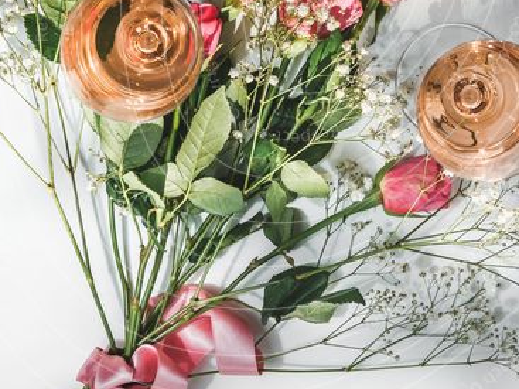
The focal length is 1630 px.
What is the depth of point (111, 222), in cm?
91.6
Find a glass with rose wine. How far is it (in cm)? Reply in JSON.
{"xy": [478, 101], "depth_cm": 88.8}
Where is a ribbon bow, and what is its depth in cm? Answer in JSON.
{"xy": [174, 355], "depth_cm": 92.0}
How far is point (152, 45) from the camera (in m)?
0.868
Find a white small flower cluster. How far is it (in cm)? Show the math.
Location: (439, 320)
Edges: (366, 307), (516, 333)
Size in pixels = √((516 - 366)² + (333 - 307)²) = 152 px
Real size ≈ 8.7 cm
Distance = focal length · real size / size in pixels = 1630 · 8.7 / 152 = 93.3 cm
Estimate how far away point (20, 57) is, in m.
0.911
